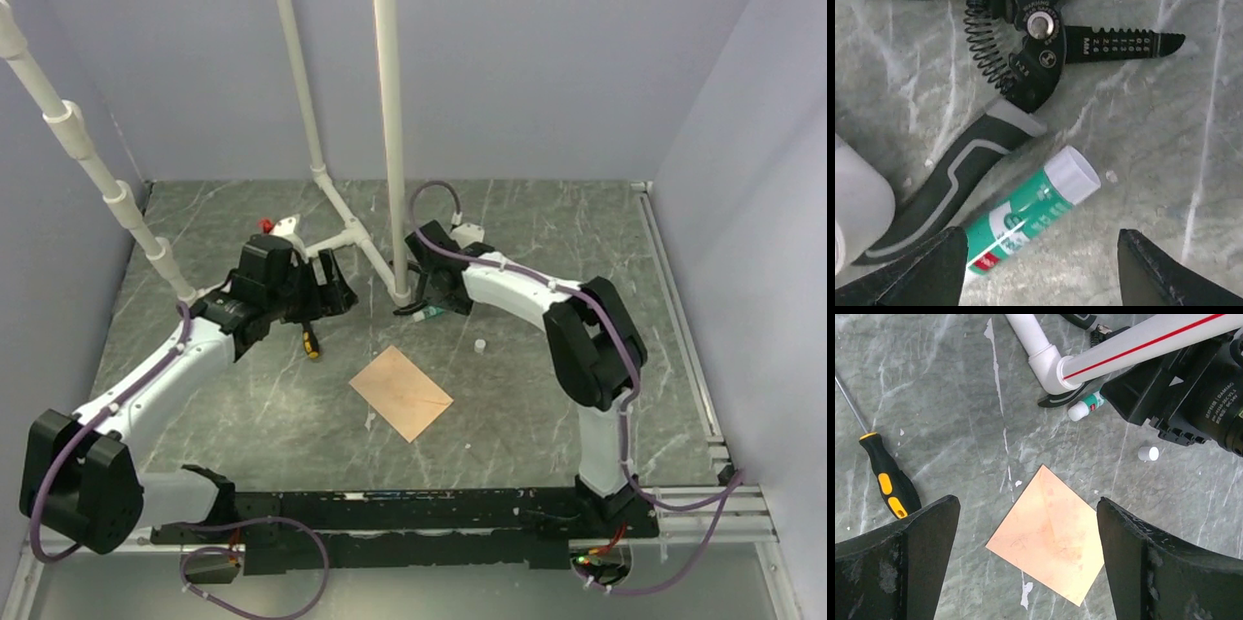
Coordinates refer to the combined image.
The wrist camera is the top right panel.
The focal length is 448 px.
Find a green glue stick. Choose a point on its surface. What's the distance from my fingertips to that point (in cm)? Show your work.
Where the fingertips would meet: pixel (1041, 238), depth ~ 14.9 cm
Green glue stick: pixel (1032, 210), depth ~ 16.6 cm
Forward = object depth - fingertip depth = 16.6 - 14.9 = 1.7 cm
Right of the fingertips ~ -0.4 cm
Down from the fingertips ~ -0.8 cm
Distance = sqrt(forward**2 + right**2 + down**2) = sqrt(1.7**2 + (-0.4)**2 + (-0.8)**2) = 1.9 cm
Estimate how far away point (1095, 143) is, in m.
0.174
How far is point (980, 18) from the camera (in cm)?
16.1
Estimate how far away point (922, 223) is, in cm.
18.0
